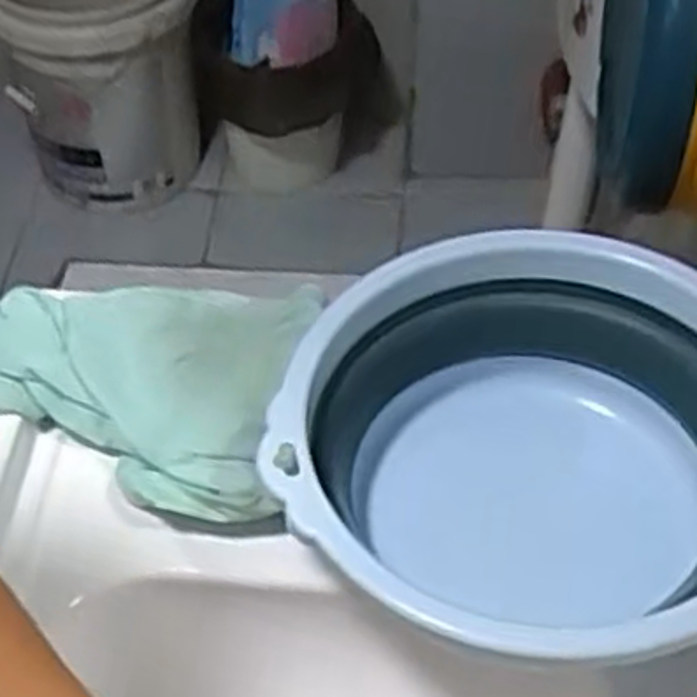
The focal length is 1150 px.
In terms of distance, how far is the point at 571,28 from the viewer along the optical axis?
3.620 ft

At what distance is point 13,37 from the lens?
1.663 meters

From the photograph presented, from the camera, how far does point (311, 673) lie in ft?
1.881

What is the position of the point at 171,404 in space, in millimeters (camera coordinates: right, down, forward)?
(-93, 30, 591)

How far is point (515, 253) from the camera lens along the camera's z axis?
1.962ft

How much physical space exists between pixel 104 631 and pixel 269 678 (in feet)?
0.290

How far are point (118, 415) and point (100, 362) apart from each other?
3.5 centimetres

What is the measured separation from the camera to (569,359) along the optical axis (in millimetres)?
619

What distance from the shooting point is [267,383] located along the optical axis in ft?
1.933

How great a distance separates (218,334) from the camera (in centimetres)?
61.1

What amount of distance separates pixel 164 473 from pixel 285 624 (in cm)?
9.8

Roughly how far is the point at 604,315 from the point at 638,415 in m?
0.057

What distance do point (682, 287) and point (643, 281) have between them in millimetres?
19

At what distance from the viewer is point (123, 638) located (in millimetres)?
574

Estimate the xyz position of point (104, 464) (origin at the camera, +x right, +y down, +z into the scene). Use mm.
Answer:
(-132, 63, 610)

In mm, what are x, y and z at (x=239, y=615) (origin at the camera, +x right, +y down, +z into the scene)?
(-55, 136, 568)

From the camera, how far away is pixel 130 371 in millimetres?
607
